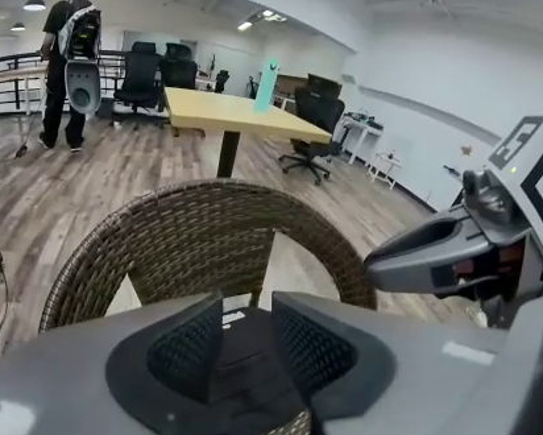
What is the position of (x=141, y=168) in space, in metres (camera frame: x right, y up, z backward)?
(-1.121, 0.415, -1.477)

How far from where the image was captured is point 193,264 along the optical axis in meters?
0.33

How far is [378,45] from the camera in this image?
2.88 meters

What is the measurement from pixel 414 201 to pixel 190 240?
3765mm

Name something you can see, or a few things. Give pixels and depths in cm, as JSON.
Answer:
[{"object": "dark bag", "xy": [249, 363], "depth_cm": 31.5}]

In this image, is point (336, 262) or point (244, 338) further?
point (336, 262)

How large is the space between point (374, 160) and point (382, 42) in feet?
7.81

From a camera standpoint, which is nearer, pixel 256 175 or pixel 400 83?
pixel 256 175

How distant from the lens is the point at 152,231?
265mm

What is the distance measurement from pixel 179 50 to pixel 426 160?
3919mm

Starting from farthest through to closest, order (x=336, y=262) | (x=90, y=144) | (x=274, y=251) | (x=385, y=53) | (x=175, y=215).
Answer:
1. (x=385, y=53)
2. (x=90, y=144)
3. (x=274, y=251)
4. (x=336, y=262)
5. (x=175, y=215)

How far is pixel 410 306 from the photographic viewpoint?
1.17 m

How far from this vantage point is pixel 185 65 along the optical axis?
1639 millimetres

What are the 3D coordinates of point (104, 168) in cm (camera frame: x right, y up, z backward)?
(-139.9, 39.3, -131.3)

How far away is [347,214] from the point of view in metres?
1.90

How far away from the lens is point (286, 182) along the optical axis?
2073mm

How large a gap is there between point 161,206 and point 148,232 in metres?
0.04

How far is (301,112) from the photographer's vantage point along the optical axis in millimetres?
1832
